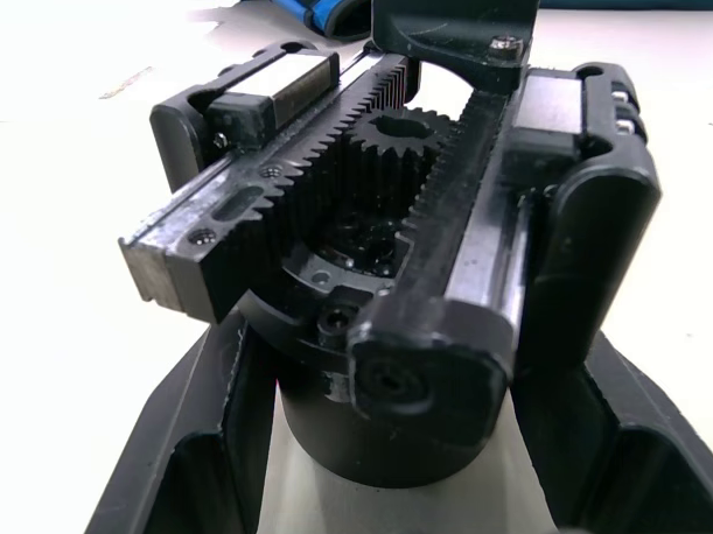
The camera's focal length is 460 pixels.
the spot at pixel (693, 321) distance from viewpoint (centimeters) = 11.5
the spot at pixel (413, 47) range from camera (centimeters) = 7.8
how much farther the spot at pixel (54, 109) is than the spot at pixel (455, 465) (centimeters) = 18.9
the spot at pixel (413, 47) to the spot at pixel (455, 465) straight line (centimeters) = 7.6
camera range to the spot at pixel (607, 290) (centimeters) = 5.5
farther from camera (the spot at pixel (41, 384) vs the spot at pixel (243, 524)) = spot at pixel (41, 384)
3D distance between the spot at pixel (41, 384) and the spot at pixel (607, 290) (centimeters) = 12.3
